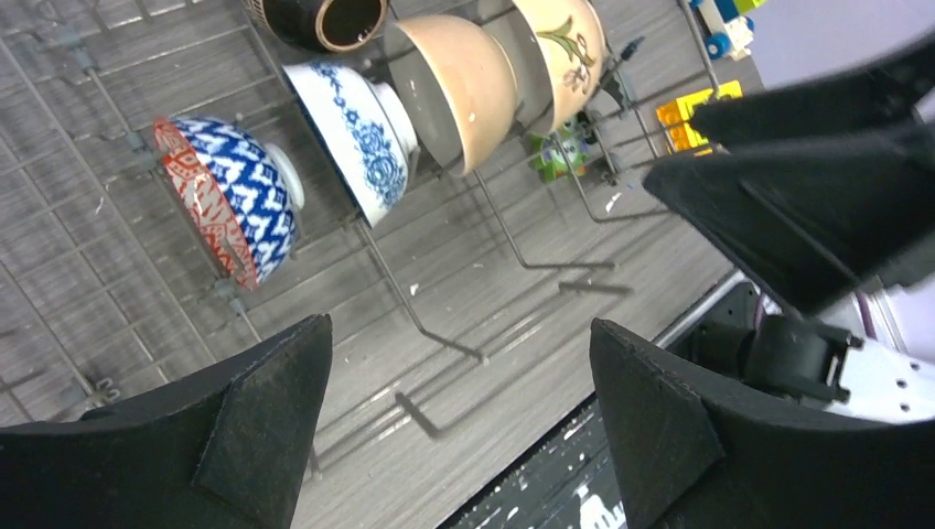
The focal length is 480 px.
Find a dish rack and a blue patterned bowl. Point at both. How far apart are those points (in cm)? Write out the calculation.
Dish rack: pixel (128, 313), depth ~ 34.3 cm
Blue patterned bowl: pixel (355, 112), depth ~ 27.5 cm
Difference across the image ~ 21.9 cm
Depth difference = 34.3 - 27.5 = 6.8 cm
Distance = sqrt(difference across the image**2 + depth difference**2) = sqrt(21.9**2 + 6.8**2) = 22.9 cm
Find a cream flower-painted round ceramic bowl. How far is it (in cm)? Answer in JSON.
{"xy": [547, 33], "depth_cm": 31.3}
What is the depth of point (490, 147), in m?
0.330
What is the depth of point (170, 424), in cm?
6.7
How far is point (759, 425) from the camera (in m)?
0.063
